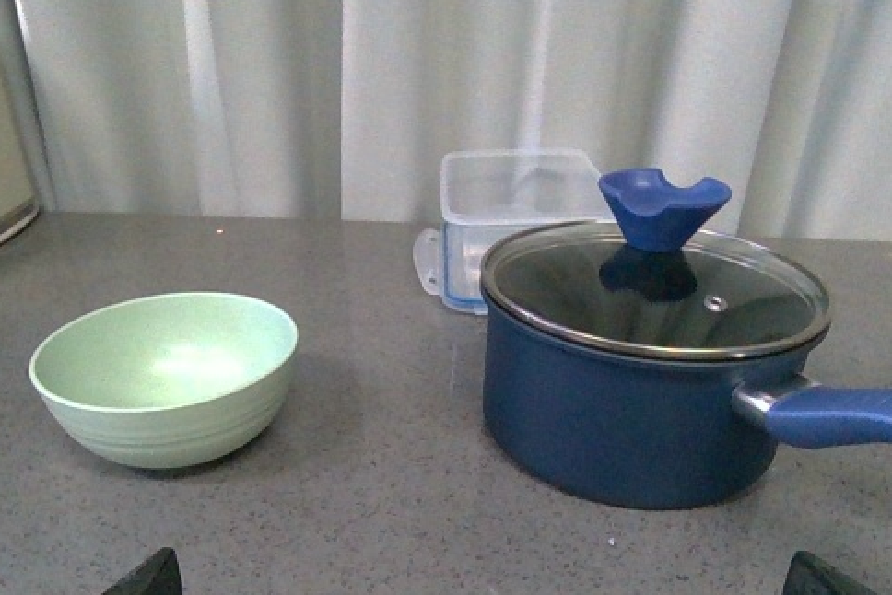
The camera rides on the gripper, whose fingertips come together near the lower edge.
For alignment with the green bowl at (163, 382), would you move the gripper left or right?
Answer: Left.
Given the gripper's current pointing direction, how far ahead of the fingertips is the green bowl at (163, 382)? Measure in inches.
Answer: About 12.2 inches.
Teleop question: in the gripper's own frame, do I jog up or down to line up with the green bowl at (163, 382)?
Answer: Down.
